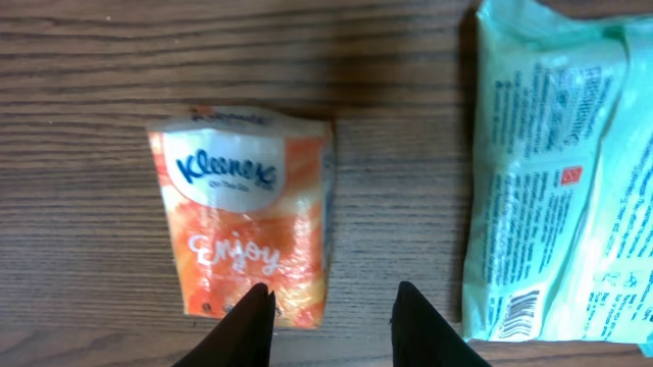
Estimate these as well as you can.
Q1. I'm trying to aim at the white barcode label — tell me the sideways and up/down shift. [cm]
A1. 7.1 centimetres to the right / 3.1 centimetres down.

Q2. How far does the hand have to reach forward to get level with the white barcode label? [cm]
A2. Approx. 1.6 centimetres.

